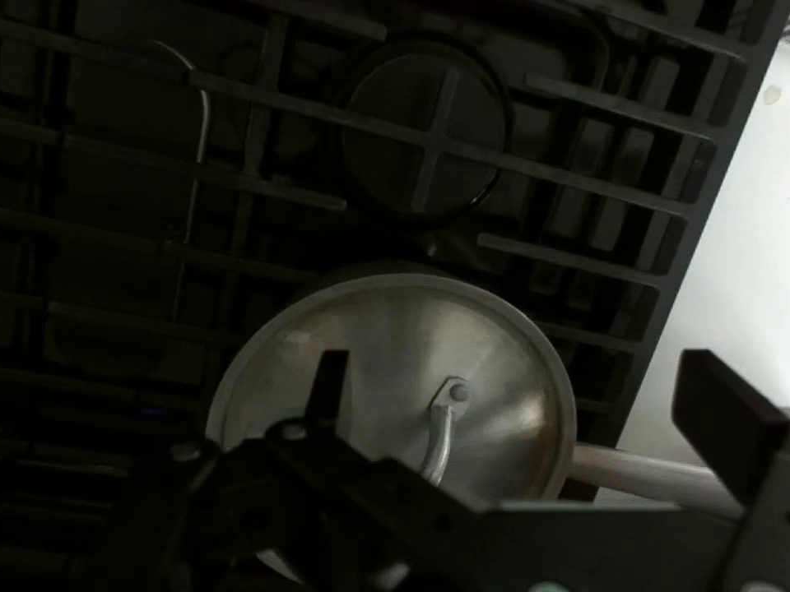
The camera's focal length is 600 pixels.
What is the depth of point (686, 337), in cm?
47.6
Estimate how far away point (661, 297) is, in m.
0.42
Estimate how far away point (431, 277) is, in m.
0.29
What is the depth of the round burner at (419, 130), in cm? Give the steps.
Actual span ≈ 13.0 cm
Edges: (393, 218), (447, 37)
Span in the image = √((447 − 393)² + (218 − 37)²) = 189 px
Depth = focal length × actual span ÷ span in the image = 600 × 13.0 ÷ 189 = 41.3 cm
